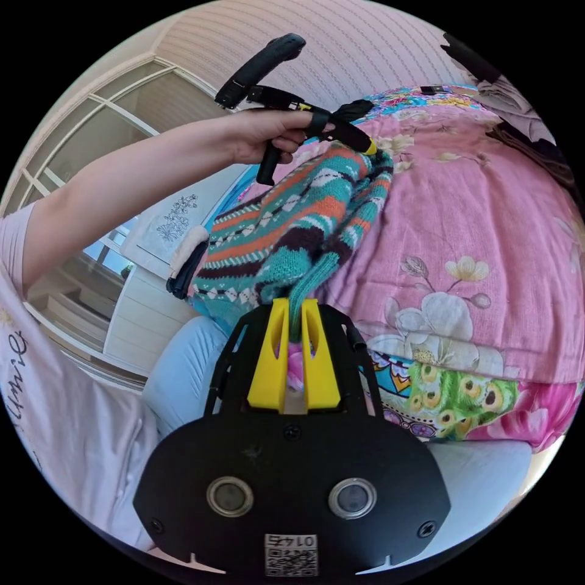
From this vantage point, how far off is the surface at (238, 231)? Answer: Approximately 405 mm
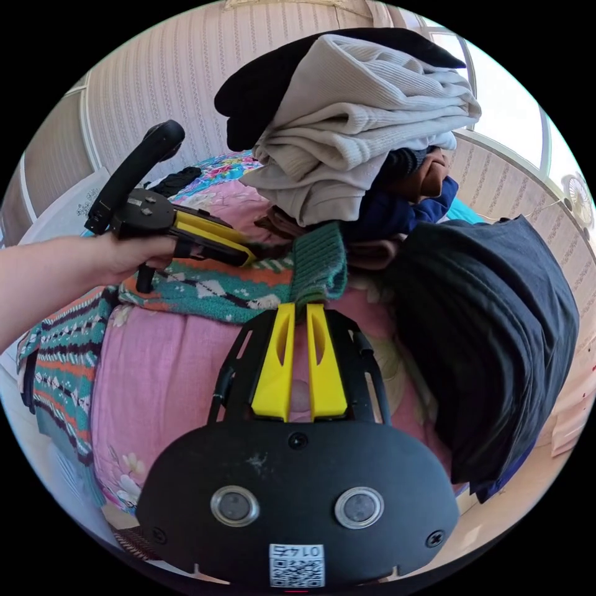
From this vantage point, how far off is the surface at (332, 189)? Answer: Approximately 152 mm
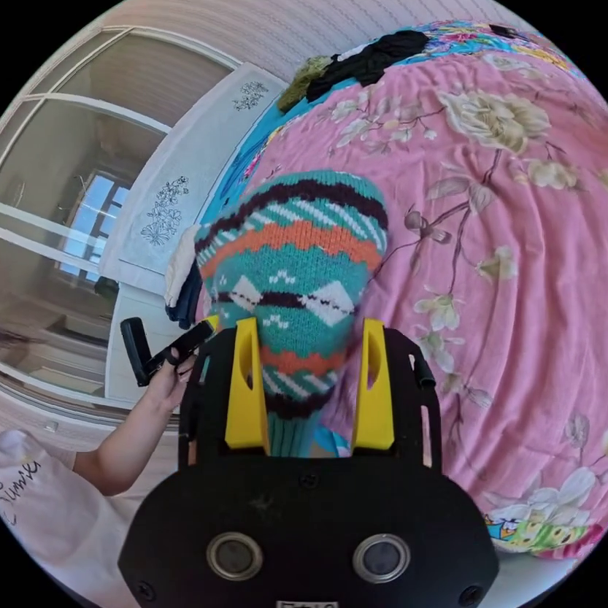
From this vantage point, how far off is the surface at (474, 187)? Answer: Approximately 151 mm
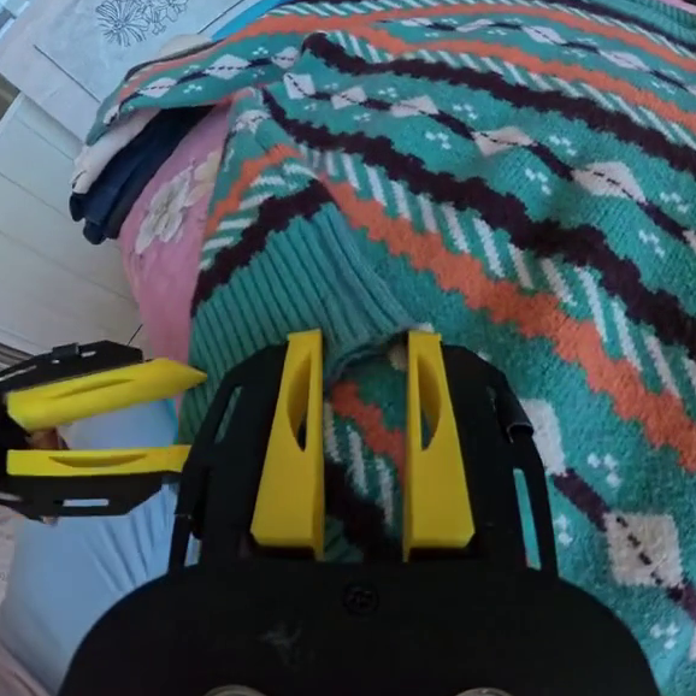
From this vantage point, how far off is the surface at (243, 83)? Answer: Approximately 320 mm
